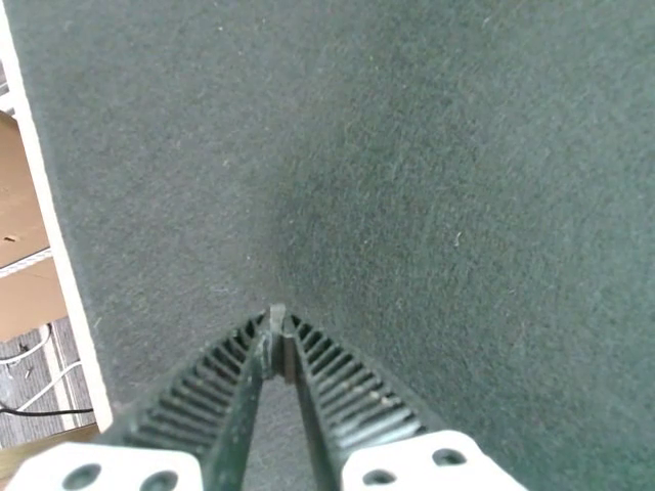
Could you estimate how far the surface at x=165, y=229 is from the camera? 16.9 centimeters
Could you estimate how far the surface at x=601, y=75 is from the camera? 15.4 centimeters
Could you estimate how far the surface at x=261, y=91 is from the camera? 17.2 centimeters
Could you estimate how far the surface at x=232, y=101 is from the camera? 17.3 centimeters
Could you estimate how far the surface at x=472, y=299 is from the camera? 14.8 centimeters
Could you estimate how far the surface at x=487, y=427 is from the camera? 14.0 centimeters
